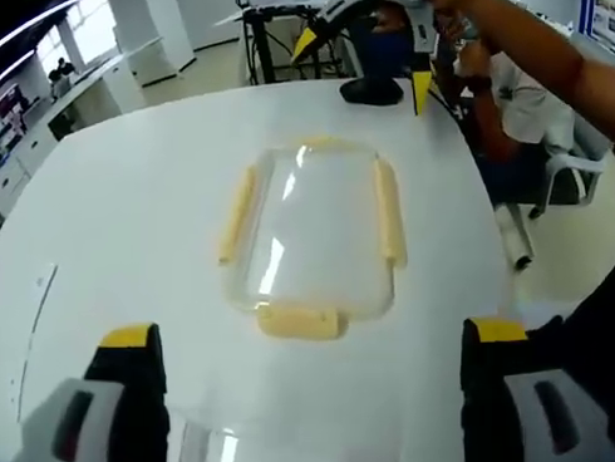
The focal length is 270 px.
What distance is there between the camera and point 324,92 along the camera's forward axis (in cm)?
40.7

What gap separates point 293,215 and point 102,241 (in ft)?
0.90

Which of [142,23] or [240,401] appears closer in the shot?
[240,401]

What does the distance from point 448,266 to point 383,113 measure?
24.5 centimetres

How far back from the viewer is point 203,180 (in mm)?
318

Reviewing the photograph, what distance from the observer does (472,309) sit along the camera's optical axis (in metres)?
0.18

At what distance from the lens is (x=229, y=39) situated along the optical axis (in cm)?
351.2

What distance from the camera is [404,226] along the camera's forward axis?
0.24m

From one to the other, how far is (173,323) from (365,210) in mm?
211

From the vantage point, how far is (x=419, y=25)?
0.649 feet

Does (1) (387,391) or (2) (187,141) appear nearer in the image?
(1) (387,391)

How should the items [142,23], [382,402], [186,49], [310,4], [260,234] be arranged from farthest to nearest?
1. [186,49]
2. [142,23]
3. [310,4]
4. [260,234]
5. [382,402]

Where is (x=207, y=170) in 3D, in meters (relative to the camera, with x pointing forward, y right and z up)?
(0.329, -0.134, 0.079)

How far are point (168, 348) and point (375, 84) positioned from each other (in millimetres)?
444

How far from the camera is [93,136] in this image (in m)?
0.53

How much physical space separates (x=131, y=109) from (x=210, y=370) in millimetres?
2969

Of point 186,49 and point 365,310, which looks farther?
point 186,49

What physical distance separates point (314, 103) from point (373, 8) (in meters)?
0.19

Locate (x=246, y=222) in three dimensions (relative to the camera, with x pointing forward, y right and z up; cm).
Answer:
(26.1, -6.1, 0.8)

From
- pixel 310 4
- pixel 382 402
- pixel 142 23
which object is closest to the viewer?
pixel 382 402

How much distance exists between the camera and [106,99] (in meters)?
1.84

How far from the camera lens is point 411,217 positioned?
240mm

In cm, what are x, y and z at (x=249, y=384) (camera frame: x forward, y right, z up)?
(17.6, -4.4, -11.9)
